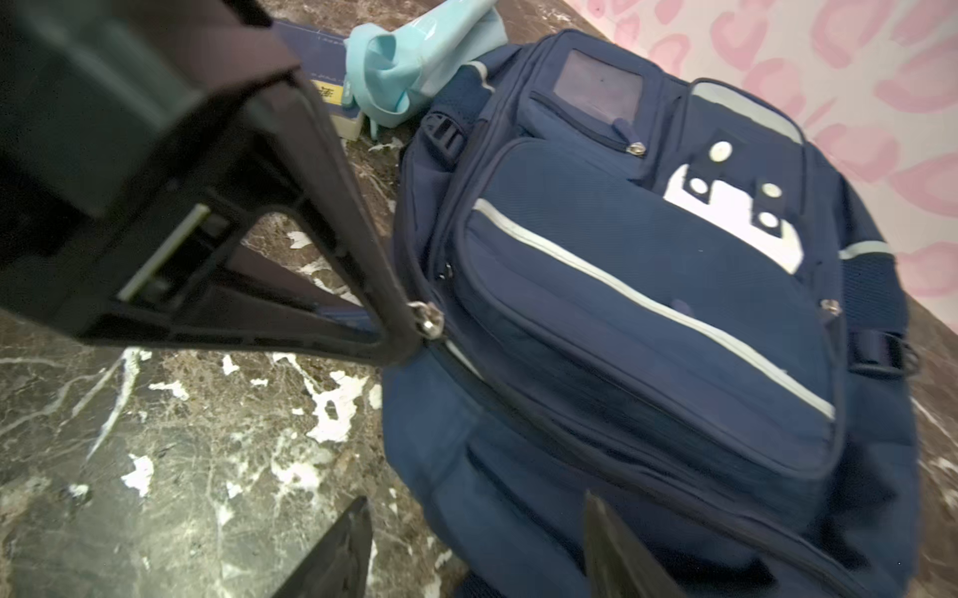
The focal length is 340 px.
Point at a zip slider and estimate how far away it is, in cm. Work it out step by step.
Position in the image: (623, 127)
Endpoints: (616, 118), (640, 157)
Span in the image = sqrt((640 - 616)^2 + (157 - 118)^2) = 46 px
Real span: about 4.0 cm
Depth = focal length * real span / span in the image = 340 * 4.0 / 46 = 29.6 cm
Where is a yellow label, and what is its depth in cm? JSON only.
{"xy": [334, 94], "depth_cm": 28.3}
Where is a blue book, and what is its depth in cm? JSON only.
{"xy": [317, 46], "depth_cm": 32.0}
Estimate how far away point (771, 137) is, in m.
0.303
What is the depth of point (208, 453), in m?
0.168
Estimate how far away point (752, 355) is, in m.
0.186
